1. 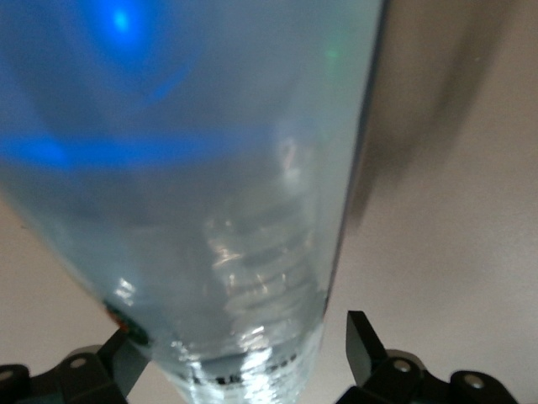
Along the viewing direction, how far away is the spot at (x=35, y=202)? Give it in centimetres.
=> 13.2 cm
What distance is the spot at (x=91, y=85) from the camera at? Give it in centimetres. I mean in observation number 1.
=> 9.9 cm
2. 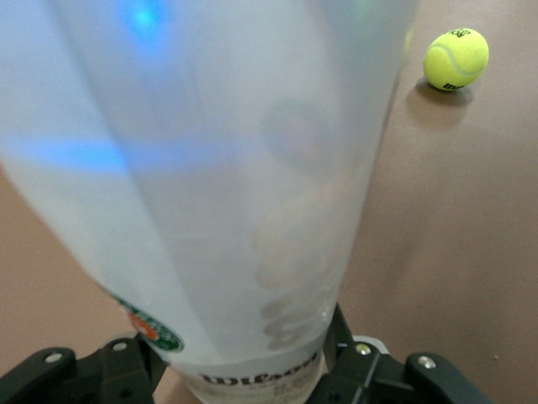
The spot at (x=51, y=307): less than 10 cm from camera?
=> nope
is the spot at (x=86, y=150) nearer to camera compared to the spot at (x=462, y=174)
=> yep
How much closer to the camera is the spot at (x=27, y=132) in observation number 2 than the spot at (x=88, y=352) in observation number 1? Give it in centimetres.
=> 4.8 cm
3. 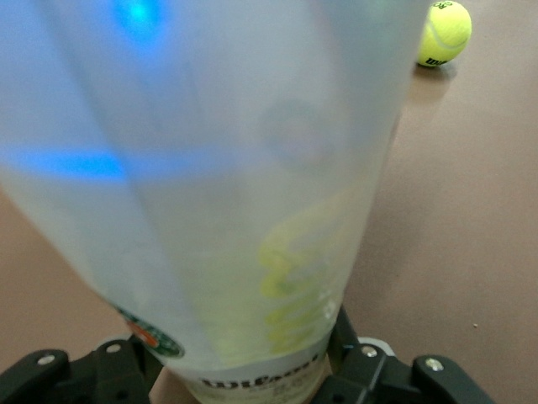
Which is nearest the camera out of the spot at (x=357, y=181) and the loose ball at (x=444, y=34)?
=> the spot at (x=357, y=181)
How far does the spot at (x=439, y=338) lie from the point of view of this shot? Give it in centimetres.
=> 18.8 cm
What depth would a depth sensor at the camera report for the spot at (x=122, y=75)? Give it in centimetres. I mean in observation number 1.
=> 9.7 cm
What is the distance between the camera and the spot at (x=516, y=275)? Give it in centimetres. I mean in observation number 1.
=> 21.6 cm
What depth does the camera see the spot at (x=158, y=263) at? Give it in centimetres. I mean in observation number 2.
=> 7.6 cm
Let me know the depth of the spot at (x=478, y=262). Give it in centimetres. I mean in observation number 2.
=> 24.8 cm
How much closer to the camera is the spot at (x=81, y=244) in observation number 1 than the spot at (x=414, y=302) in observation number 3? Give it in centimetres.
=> 5.2 cm
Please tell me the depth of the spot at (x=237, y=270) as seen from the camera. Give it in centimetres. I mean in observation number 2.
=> 8.0 cm
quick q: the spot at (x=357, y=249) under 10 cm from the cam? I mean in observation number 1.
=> nope
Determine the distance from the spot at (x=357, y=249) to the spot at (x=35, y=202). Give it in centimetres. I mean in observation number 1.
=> 15.2 cm
